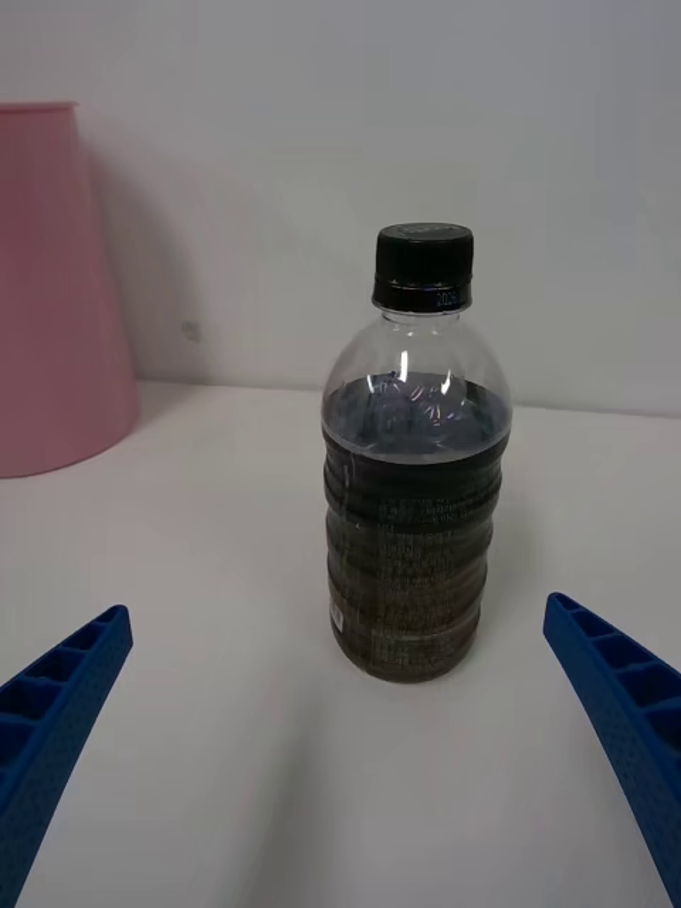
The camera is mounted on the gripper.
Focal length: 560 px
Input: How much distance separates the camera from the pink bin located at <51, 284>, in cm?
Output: 35.2 cm
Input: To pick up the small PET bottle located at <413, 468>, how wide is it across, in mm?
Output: 63 mm
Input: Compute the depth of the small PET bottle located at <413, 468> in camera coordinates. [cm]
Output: 18.3 cm
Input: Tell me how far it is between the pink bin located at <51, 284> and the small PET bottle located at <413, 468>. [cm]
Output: 29.0 cm
